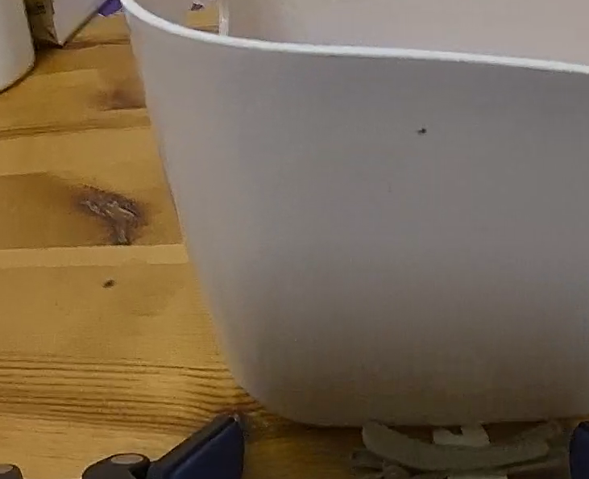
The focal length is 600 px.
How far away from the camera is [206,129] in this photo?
8.7cm

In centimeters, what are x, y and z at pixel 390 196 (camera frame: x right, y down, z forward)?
(1.4, -0.6, 8.8)

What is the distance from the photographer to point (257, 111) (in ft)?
0.26

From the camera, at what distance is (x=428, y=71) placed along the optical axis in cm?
7.1

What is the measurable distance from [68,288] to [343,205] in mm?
146

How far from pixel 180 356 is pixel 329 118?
0.402 feet

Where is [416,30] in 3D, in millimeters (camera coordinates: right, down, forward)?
(53, -97, 262)

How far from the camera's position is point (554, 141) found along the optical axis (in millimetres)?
76

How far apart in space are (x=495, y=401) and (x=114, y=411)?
108 millimetres

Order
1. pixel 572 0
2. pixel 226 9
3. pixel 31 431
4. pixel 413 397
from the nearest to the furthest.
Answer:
1. pixel 413 397
2. pixel 31 431
3. pixel 226 9
4. pixel 572 0

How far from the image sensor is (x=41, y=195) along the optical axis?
0.796ft

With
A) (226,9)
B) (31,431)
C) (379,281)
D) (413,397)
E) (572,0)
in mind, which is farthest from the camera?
(572,0)

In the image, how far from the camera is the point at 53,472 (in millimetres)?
154

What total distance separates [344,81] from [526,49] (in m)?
0.23

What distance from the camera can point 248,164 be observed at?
8.8cm

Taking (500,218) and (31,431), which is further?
(31,431)

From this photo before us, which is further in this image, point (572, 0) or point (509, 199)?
point (572, 0)

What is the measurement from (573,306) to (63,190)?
208mm

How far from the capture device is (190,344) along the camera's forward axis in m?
0.18

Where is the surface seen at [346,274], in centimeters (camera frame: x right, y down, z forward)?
(0.9, 0.6, 10.3)

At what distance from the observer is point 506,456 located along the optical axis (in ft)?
0.46

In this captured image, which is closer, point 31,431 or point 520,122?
point 520,122

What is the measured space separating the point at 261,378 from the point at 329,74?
0.282ft
